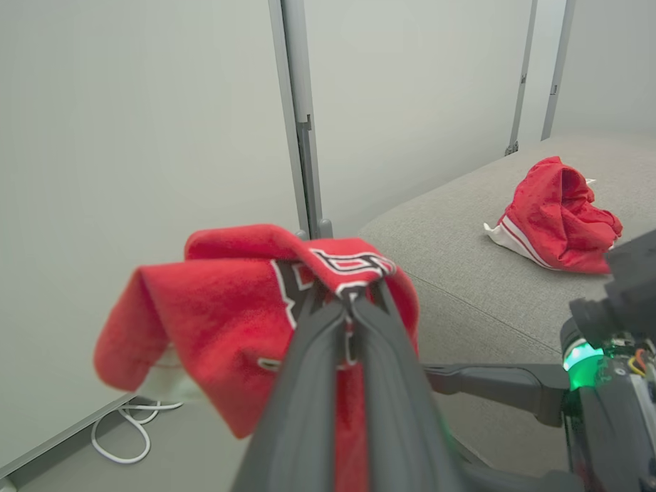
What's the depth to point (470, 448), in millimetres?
468
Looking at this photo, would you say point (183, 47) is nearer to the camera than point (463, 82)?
yes
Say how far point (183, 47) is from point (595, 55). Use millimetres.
1314
